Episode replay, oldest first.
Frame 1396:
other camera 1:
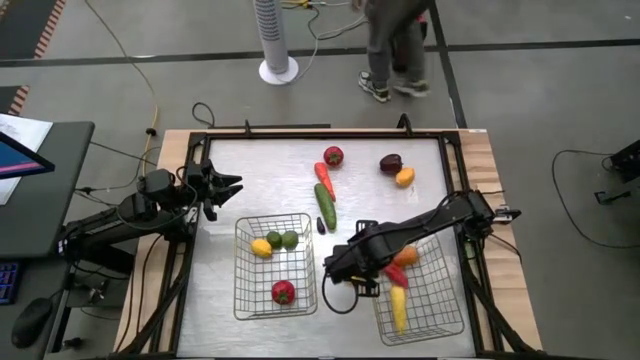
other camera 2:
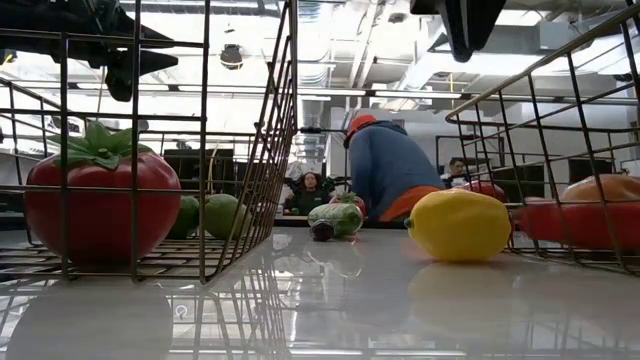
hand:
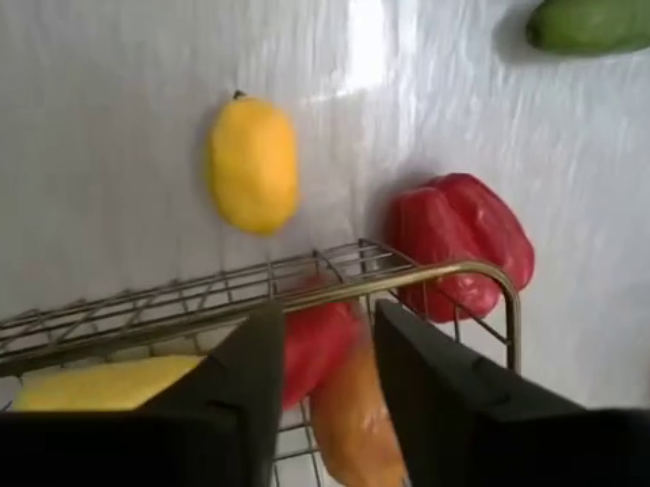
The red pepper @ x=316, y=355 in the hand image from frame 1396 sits 0.23 m from the camera.
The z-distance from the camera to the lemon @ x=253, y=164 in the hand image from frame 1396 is 0.21 m.
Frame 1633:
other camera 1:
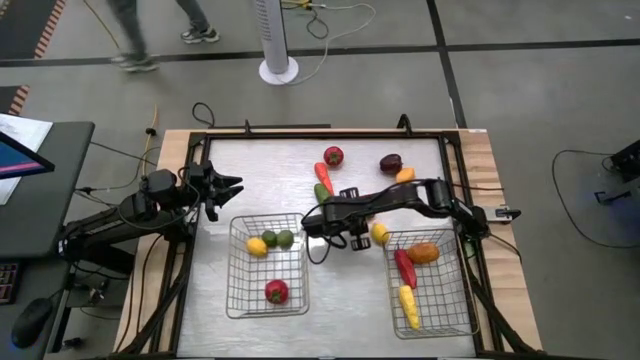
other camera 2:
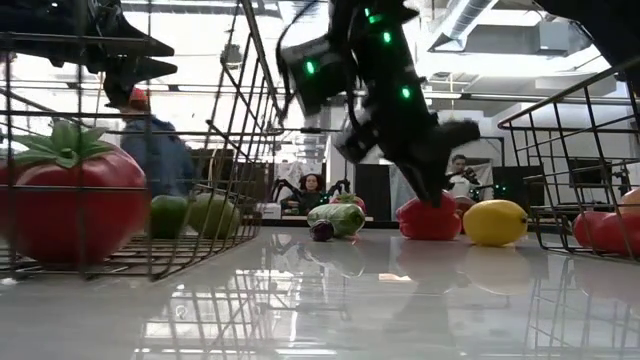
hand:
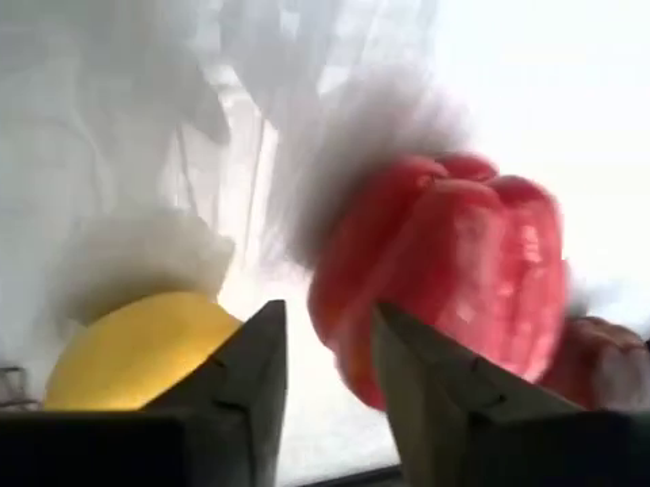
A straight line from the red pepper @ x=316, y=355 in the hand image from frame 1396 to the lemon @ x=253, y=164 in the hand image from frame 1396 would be 0.10 m long.
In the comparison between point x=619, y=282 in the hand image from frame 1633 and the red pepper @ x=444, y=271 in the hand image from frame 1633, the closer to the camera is the red pepper @ x=444, y=271 in the hand image from frame 1633.
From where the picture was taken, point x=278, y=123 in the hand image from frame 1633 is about 0.13 m away.
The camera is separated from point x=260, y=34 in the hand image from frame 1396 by 0.23 m.
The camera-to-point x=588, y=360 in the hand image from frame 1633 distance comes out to 0.26 m.
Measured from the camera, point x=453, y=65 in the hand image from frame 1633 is 0.14 m away.
